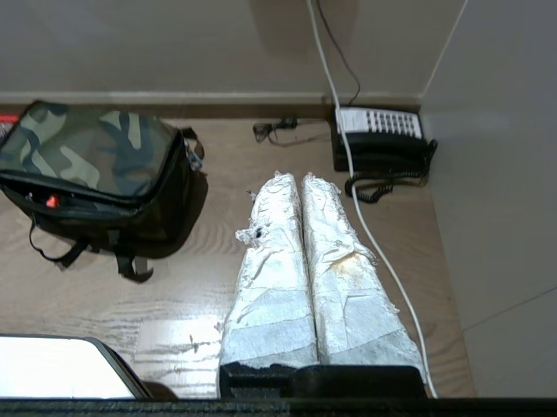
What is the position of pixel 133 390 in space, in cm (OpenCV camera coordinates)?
(-16.8, 21.1, 42.3)

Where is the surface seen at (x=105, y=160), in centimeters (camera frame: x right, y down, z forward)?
(-30.9, -8.6, 65.6)

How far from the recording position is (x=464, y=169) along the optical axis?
27.58 inches

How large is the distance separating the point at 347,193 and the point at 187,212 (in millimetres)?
360

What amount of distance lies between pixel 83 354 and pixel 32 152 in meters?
0.42

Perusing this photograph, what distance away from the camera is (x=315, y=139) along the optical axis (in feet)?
3.01

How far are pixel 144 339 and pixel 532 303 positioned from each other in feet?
2.06

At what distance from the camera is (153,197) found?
0.65 metres

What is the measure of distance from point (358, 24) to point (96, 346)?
70.3 centimetres

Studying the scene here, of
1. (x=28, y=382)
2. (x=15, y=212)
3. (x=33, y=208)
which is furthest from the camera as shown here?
(x=15, y=212)

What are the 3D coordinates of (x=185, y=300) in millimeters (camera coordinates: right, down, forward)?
(-182, 180, 721)

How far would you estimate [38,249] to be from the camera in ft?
2.49

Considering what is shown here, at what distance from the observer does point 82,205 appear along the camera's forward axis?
0.65 metres

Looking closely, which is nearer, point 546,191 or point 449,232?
point 546,191

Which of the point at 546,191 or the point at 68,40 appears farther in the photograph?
the point at 68,40

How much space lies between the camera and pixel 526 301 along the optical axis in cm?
52.9

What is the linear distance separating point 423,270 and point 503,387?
239 millimetres

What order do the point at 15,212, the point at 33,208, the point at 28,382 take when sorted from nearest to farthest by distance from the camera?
the point at 28,382
the point at 33,208
the point at 15,212

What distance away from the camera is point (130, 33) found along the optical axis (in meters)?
0.74

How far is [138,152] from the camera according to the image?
0.67 meters

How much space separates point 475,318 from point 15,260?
2.948ft

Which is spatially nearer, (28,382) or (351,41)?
(28,382)

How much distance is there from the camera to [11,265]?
0.75 meters
